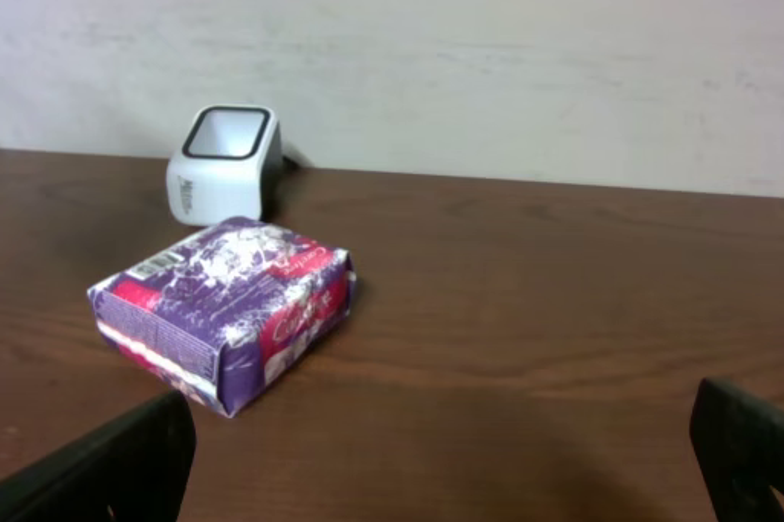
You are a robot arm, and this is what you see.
Query: how far is the white barcode scanner at (225,168) in front of gripper along the direction its pointing
Report lengths in mm. Roughly is fine. Answer in JSON.
Result: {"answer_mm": 369}
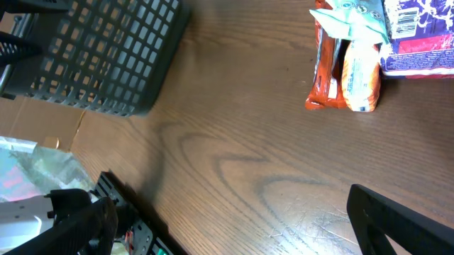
Query: how far is the purple snack pack at (416,57) in front of gripper along the direction its pointing
Report lengths in mm. Roughly is fine. Answer in JSON.
Result: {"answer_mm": 154}
